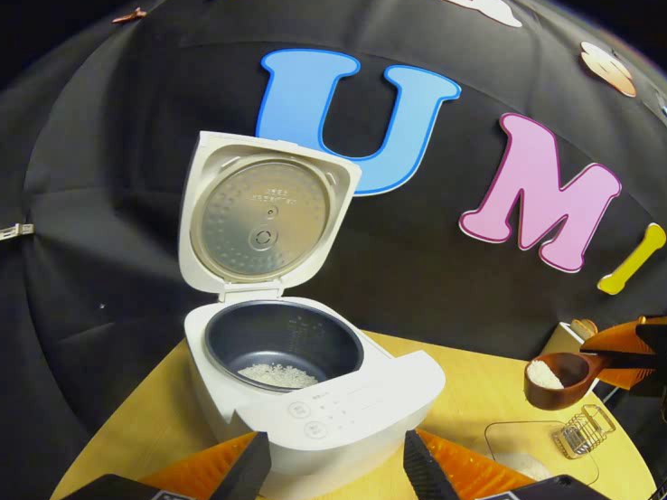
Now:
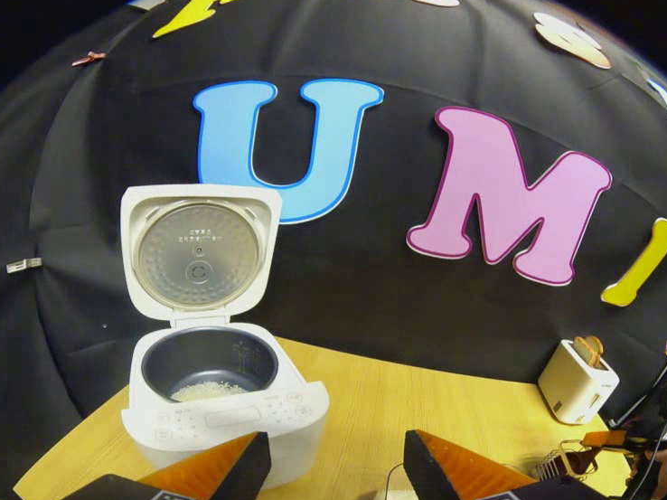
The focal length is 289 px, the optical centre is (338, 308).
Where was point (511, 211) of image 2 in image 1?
[546, 206]
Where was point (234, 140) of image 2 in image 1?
[305, 106]
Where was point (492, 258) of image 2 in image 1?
[524, 245]
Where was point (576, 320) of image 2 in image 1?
[573, 304]
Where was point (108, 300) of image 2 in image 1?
[108, 276]
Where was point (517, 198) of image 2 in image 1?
[551, 196]
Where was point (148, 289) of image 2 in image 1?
[202, 255]
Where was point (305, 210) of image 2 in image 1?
[371, 184]
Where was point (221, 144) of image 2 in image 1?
[289, 108]
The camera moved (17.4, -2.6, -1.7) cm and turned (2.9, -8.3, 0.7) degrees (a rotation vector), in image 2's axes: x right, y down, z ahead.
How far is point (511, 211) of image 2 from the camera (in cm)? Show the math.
Match in image 1: (546, 206)
Lens distortion: too large to triangulate
Depth ~ 39.8 cm
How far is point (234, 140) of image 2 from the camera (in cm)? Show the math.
Match in image 1: (305, 106)
Lens distortion: too large to triangulate
Depth ~ 39.9 cm
